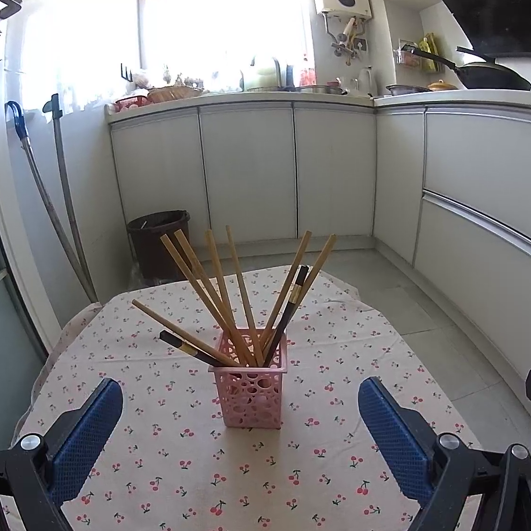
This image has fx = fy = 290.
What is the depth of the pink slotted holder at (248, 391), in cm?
29.4
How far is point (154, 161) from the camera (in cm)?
111.4
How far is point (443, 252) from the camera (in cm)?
80.8
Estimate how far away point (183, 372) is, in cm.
41.6
